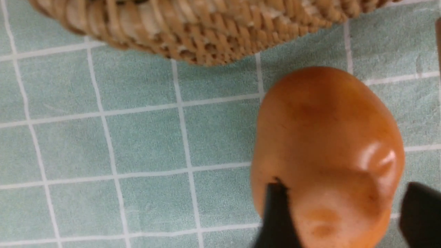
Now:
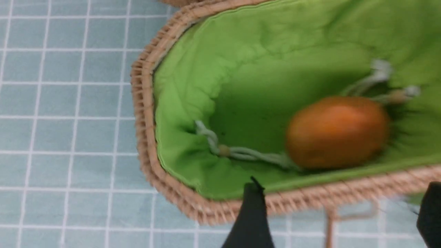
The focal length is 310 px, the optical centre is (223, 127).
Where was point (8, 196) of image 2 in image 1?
out of view
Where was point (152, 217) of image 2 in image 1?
[97, 92]
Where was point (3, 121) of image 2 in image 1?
out of view
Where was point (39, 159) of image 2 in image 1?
out of view
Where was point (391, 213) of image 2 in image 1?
out of view
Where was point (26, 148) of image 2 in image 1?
out of view
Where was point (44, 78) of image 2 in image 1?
out of view
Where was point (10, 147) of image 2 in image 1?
out of view
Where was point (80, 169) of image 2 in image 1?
out of view
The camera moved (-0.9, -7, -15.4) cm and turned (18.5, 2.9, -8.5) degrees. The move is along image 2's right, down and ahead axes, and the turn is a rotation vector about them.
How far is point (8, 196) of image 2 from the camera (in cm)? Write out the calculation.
Same point in image 1: out of view, so can't triangulate
Estimated depth ≈ 34.4 cm
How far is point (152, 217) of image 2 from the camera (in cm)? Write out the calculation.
Same point in image 1: (97, 92)
Lens distortion: small
With the camera's turn undone = (97, 92) rotated by (-18.5, -2.9, 8.5) degrees = (77, 173)
Disparity in x = 77 − 152 = -75 px
Pixels from centre = 77 − 223 = -146 px
Depth = (focal length × move right − pixels from centre × move ahead) ÷ disparity = (310 × (-0.9) − (-146) × (-15.4)) ÷ (-75) = (-279 − 2248.4) ÷ (-75) = -2527.4 ÷ (-75) = 33.7 cm
